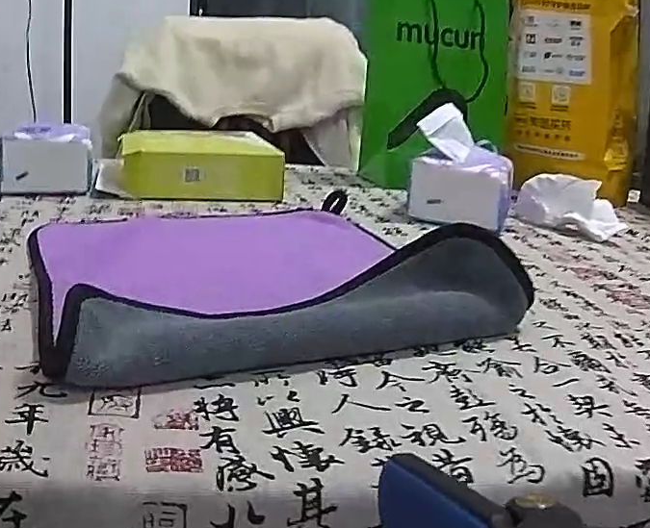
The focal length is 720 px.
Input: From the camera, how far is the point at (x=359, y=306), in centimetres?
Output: roughly 40.1 cm
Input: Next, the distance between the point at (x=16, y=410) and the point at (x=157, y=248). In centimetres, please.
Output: roughly 25.4 cm
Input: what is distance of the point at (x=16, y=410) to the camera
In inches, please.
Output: roughly 11.4 in
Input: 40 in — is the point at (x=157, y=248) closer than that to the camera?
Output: yep
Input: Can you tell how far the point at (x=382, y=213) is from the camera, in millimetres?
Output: roughly 752 mm
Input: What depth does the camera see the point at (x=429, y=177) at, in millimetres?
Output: roughly 721 mm
